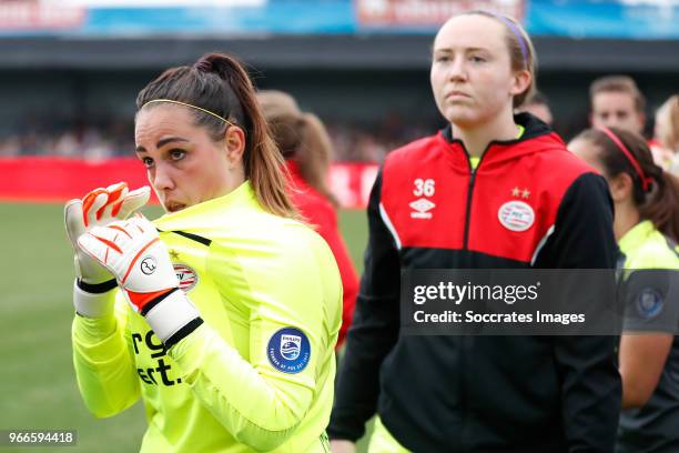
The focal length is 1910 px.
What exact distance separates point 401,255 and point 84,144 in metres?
69.2

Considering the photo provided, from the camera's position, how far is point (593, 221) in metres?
5.69

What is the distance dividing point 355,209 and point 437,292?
39.5 meters

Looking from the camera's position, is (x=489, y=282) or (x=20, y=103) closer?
(x=489, y=282)

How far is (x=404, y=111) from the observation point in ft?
233

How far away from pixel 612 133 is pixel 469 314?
1.99 meters

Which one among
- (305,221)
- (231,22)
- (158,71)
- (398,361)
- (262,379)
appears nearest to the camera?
(262,379)

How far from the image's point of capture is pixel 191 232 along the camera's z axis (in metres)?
4.67

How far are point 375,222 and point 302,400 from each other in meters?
2.15

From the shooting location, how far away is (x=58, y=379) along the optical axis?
15883mm

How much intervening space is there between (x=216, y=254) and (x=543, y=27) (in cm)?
5397

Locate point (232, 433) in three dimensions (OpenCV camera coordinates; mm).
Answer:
(-241, 466, 4305)

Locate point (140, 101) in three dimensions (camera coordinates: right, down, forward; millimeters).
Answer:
(-523, -328, 5023)

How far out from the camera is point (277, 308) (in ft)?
14.4

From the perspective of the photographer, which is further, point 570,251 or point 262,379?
point 570,251

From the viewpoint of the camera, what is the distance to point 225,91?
200 inches

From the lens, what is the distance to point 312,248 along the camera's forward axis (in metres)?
4.73

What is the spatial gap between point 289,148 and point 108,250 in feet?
16.4

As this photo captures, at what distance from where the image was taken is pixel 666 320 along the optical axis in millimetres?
6801

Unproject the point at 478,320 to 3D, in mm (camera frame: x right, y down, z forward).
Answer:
(436, 293, 5980)

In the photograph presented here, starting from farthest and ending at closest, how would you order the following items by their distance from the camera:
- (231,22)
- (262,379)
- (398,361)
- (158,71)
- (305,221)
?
1. (158,71)
2. (231,22)
3. (398,361)
4. (305,221)
5. (262,379)

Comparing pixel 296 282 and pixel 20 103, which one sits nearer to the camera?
pixel 296 282

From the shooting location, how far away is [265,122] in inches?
208
